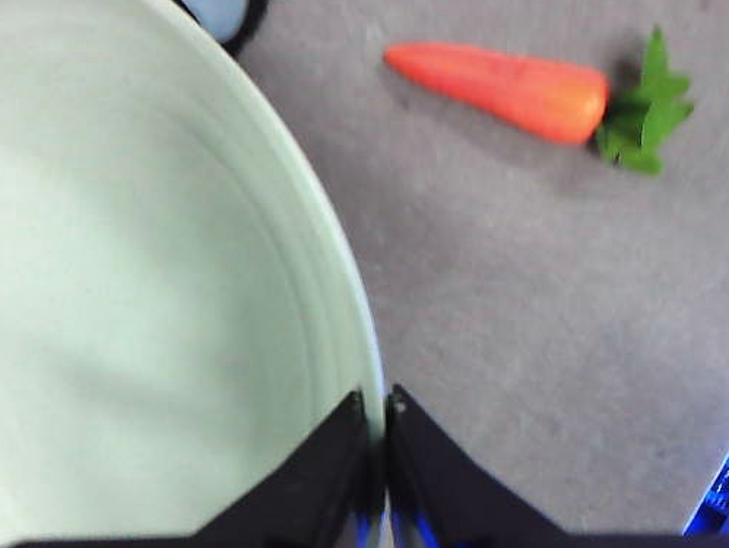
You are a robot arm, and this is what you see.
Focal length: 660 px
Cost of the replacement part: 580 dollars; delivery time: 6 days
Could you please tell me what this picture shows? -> It shows a pale green plate and an orange carrot with green leaves on a grey surface, with dark gripper parts at the bottom edge.
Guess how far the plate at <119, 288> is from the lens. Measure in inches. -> 7.1
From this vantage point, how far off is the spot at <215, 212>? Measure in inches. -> 6.1
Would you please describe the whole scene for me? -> A large, pale green round plate fills much of the left side, resting over a grey surface. An orange carrot with a green leafy top lies to its right, and part of a light blue object with a dark edge peeks in at the top. Dark gripper parts are visible along the bottom.
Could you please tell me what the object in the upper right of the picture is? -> It is an orange carrot with green leaves.
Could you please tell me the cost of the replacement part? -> 580 dollars
